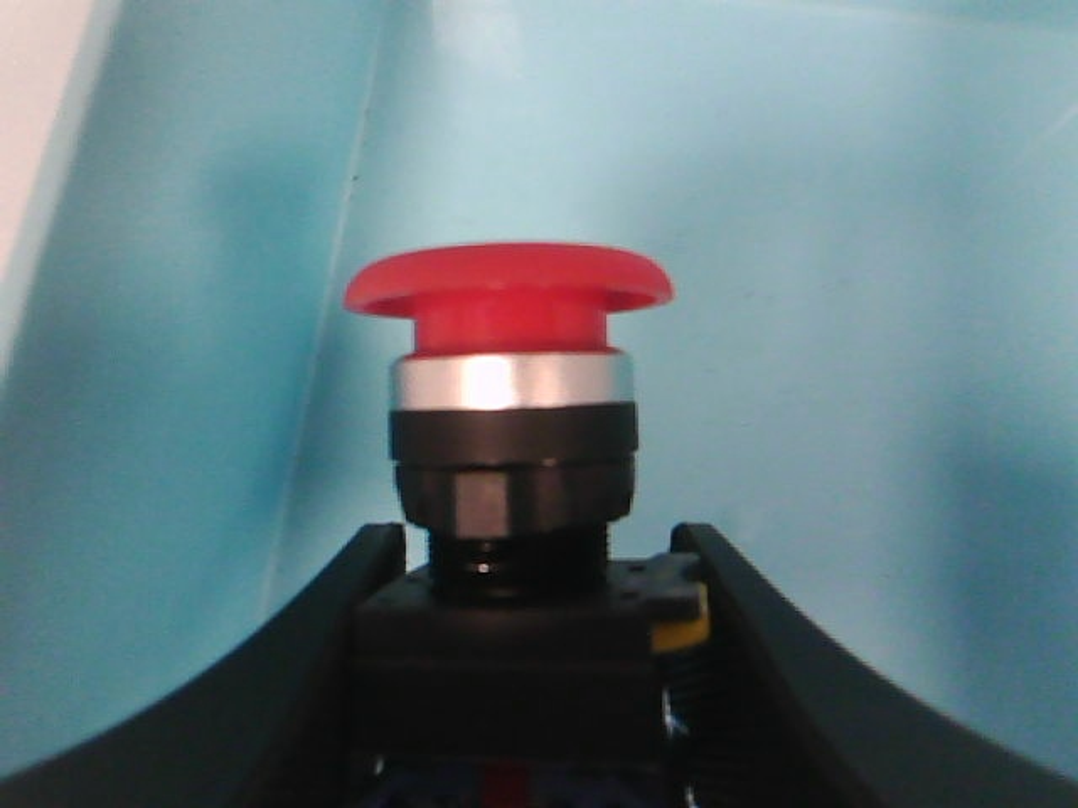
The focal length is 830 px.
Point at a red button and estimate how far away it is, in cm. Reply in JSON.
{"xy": [477, 298], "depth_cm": 9.5}
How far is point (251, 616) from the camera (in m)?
0.20
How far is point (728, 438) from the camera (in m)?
0.21
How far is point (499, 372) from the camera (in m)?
0.09
